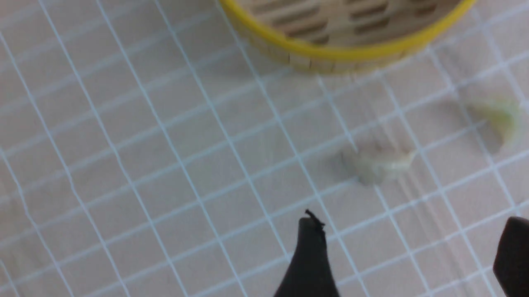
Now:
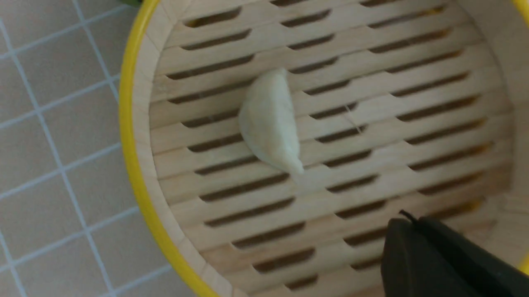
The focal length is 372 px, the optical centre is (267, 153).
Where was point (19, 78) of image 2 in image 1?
out of view
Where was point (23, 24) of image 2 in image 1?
out of view
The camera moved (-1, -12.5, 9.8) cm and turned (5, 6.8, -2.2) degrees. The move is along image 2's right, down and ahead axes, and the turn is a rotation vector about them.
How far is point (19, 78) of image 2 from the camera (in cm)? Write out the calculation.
Match in image 1: out of view, so can't triangulate
Depth by eye ≈ 24.0 cm
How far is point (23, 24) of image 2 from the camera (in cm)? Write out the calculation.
Match in image 1: out of view, so can't triangulate
Depth by eye ≈ 24.4 cm
